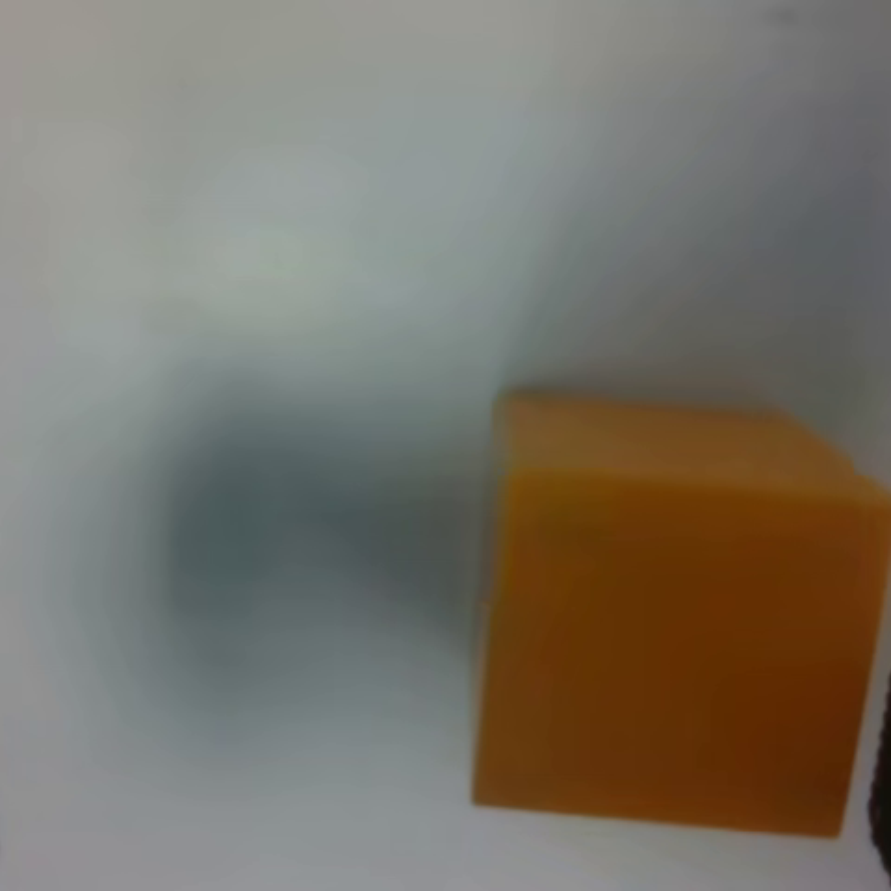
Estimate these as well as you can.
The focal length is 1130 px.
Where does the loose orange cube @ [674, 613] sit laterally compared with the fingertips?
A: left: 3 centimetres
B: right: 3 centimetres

B

